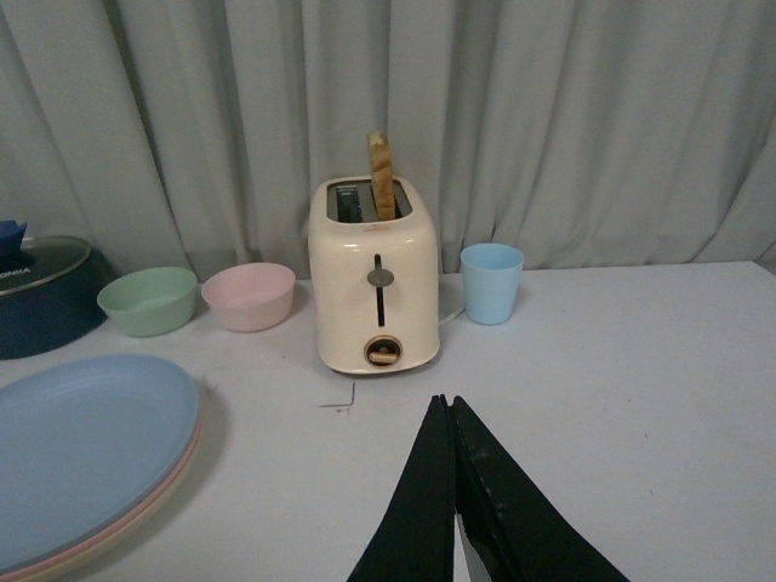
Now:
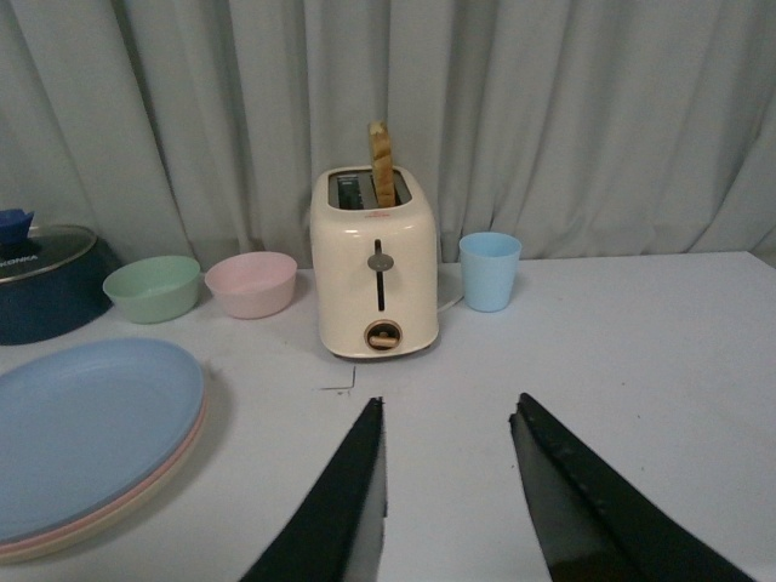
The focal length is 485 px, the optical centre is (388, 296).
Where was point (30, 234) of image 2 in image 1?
[24, 246]
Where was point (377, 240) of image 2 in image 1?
[377, 255]
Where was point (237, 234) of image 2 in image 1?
[234, 245]
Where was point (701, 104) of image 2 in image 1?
[706, 113]
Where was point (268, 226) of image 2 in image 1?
[266, 236]
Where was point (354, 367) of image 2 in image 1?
[353, 384]
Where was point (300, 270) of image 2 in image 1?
[298, 281]
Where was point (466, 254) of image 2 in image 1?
[467, 265]
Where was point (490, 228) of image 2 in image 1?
[492, 238]
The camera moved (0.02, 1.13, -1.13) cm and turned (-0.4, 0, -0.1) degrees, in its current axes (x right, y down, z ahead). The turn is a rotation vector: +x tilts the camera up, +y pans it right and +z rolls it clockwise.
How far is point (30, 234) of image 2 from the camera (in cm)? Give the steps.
Same point in image 1: (24, 246)
Lens distortion: small
Without the rotation = (24, 246) rotated by (0.4, 0, 0.1) degrees = (24, 242)
Parallax in y = 242 - 234 = 8 px, too small to triangulate
Depth by eye ≈ 63.5 cm
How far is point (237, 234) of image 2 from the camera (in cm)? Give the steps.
Same point in image 1: (234, 245)
Lens distortion: small
Without the rotation = (234, 245) rotated by (0.4, 0, 0.1) degrees = (234, 241)
Parallax in y = 241 - 234 = 7 px, too small to triangulate
Depth by eye ≈ 68.0 cm
